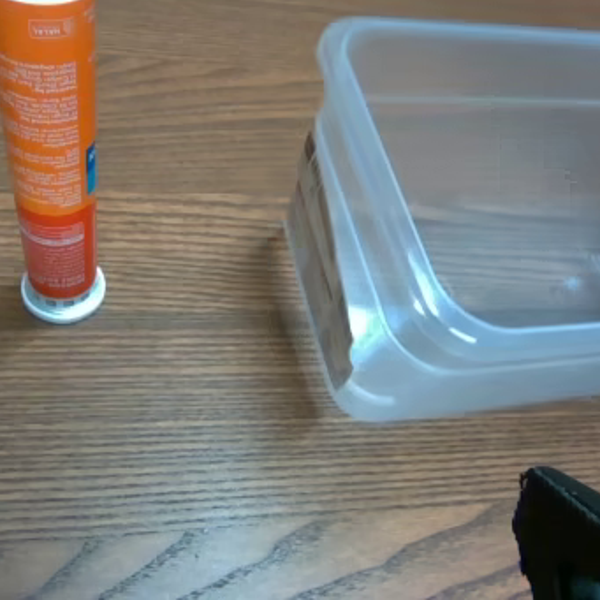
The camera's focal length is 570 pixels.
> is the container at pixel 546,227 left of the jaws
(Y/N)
N.
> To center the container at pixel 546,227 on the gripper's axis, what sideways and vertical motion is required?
Move the gripper 176 millimetres right and 42 millimetres down.
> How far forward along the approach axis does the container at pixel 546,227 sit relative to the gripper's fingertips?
The container at pixel 546,227: 239 millimetres.
